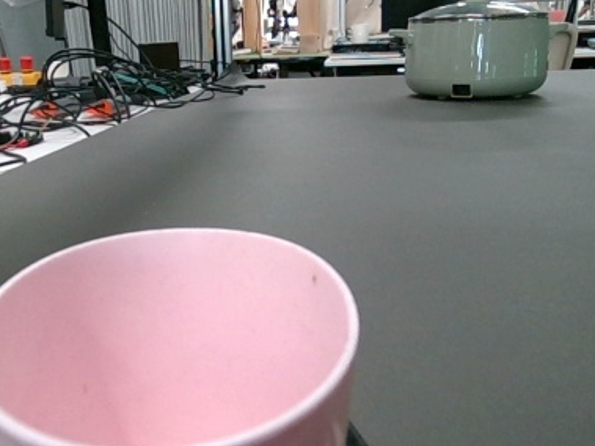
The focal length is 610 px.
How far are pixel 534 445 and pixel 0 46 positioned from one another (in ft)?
8.621

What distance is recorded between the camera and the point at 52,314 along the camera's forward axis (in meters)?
0.119

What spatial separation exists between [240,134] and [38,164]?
10.69 inches

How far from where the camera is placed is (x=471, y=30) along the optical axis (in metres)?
1.039

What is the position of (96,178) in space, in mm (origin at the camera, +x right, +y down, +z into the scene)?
(-199, -44, 585)

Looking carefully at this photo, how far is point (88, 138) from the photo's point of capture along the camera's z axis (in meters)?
0.823

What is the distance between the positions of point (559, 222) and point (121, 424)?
1.200 feet

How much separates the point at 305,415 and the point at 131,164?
0.600 metres

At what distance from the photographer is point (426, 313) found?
296mm

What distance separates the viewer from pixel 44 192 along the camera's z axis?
533 mm

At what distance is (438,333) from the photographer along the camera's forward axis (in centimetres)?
27.7

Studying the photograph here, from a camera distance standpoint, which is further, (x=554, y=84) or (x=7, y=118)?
(x=554, y=84)

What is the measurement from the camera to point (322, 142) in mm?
746

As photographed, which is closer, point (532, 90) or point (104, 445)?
point (104, 445)

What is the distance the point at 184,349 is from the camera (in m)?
0.137

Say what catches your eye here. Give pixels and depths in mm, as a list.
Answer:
- pink cup (164, 396): 139 mm

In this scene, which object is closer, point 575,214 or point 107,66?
point 575,214

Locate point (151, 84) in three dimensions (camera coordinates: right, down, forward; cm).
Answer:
(-32.7, -31.1, 132.8)
